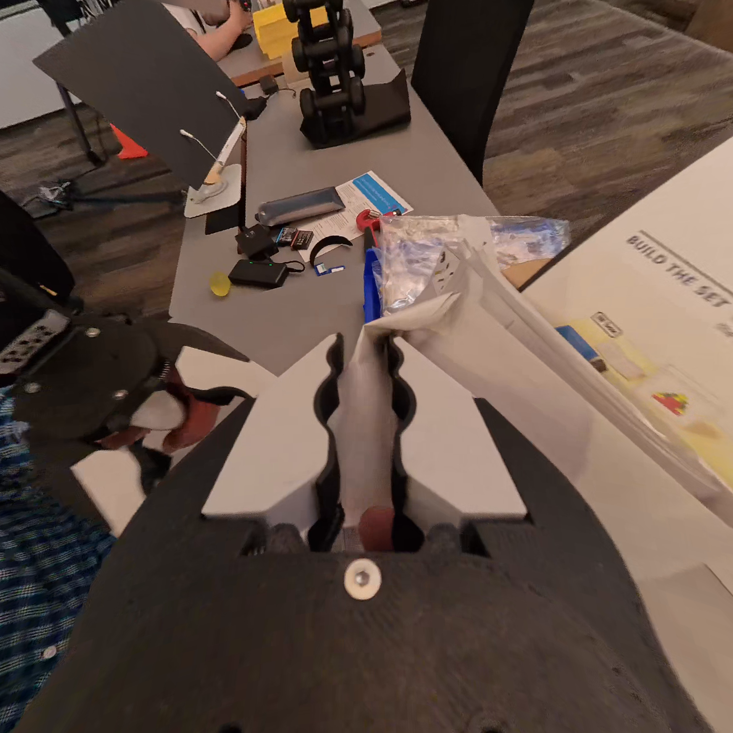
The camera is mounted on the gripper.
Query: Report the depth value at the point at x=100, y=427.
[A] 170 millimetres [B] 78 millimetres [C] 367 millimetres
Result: A
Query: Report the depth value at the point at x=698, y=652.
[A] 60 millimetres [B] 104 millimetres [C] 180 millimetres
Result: B
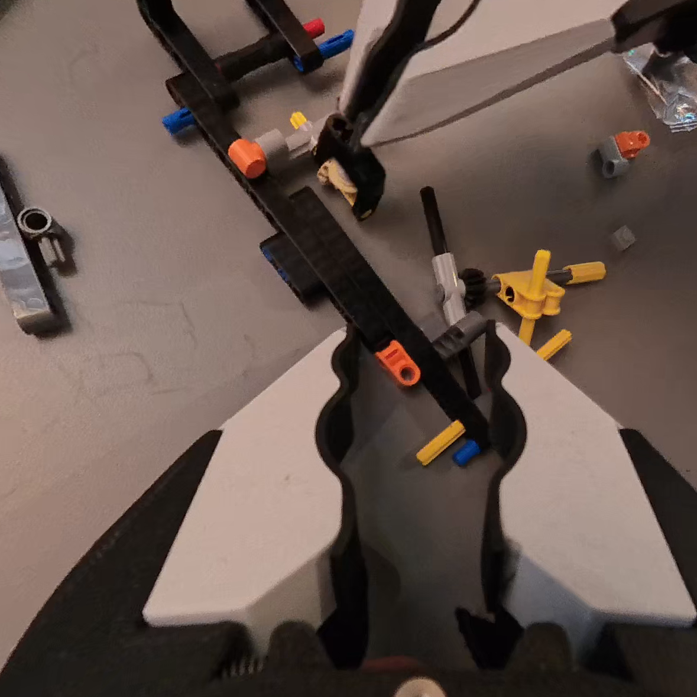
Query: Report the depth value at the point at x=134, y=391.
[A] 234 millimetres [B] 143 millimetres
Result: B
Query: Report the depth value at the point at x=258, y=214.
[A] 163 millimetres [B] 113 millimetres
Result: A
